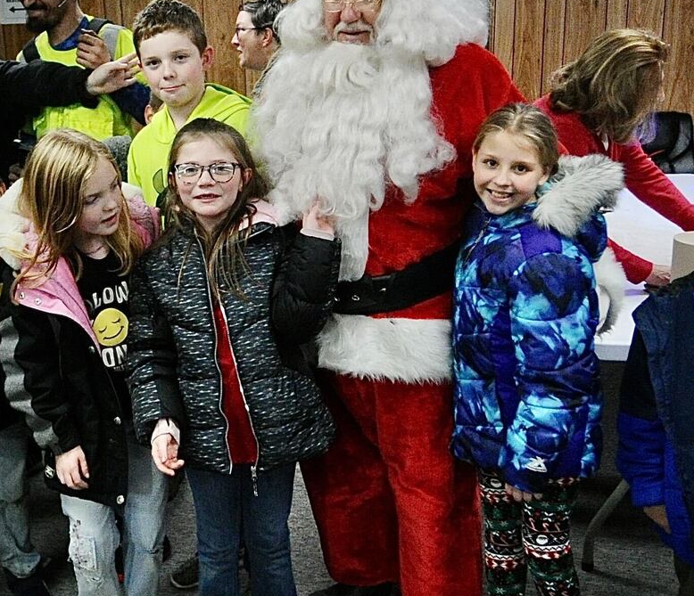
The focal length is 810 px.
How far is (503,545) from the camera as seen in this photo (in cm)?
155

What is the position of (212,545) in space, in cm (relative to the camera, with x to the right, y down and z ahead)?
(-27, 49, 161)

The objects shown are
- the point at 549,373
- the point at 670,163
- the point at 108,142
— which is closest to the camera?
the point at 549,373

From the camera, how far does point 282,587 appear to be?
1.64 m

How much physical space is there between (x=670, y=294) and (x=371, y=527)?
2.73ft

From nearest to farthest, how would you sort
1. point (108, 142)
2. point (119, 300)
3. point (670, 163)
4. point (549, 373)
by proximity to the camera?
point (549, 373), point (119, 300), point (108, 142), point (670, 163)

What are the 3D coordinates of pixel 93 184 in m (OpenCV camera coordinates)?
(-0.47, -0.21, 1.52)

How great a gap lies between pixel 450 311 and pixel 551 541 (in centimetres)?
47

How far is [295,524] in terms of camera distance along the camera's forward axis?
236cm

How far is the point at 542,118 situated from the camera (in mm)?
1396

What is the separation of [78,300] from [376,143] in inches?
25.0

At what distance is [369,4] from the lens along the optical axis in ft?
5.04

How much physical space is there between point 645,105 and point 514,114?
0.68m

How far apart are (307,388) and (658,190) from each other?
1.17m

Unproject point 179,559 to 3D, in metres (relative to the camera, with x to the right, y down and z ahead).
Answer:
(-0.45, 0.71, 2.19)

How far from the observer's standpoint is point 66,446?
1579 mm

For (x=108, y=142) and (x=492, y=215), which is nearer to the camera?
(x=492, y=215)

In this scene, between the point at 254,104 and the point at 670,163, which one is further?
the point at 670,163

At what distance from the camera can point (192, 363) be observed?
1.50 m

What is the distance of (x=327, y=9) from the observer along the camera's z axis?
5.14 feet

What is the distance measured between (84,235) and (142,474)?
50 centimetres

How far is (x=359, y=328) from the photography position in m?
1.57

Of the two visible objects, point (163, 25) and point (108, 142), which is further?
point (108, 142)
